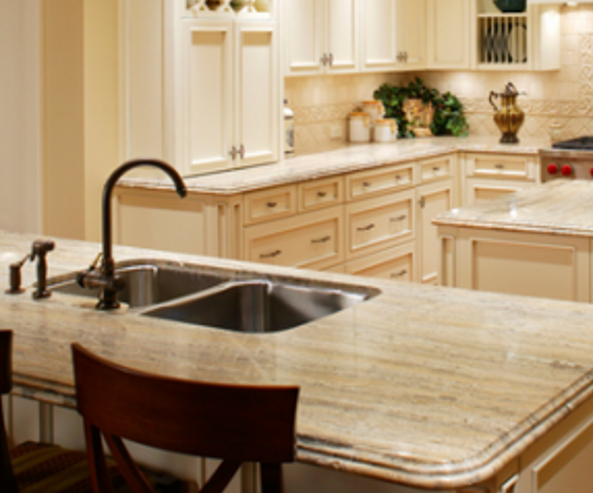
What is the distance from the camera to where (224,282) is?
3.05 meters

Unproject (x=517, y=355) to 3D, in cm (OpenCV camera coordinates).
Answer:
(44, 22, 222)

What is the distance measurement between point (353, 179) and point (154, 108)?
1.16 meters

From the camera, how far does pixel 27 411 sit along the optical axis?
104 inches

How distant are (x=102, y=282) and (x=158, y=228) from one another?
8.17ft

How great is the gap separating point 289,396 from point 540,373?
0.66 metres

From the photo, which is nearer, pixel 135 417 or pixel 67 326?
pixel 135 417

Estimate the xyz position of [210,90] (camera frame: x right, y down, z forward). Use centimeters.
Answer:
(-40, -74, 534)

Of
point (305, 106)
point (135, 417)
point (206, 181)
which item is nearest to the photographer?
point (135, 417)

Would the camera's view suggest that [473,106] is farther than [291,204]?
Yes

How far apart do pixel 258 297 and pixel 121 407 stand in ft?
4.07

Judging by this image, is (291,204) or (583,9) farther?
(583,9)

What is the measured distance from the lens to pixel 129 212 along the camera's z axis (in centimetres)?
534

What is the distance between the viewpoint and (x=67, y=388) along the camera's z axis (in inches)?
84.7

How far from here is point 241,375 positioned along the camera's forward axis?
2.14m

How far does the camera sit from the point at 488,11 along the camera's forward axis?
22.8 feet

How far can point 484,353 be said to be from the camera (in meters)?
2.25

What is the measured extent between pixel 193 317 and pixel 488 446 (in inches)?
50.4

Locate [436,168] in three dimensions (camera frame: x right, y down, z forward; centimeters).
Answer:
(83, -46, 662)

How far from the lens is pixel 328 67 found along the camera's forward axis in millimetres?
6244

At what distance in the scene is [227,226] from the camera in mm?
5012

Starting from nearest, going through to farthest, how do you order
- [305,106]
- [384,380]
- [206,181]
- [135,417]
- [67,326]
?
[135,417]
[384,380]
[67,326]
[206,181]
[305,106]

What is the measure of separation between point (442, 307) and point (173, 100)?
109 inches
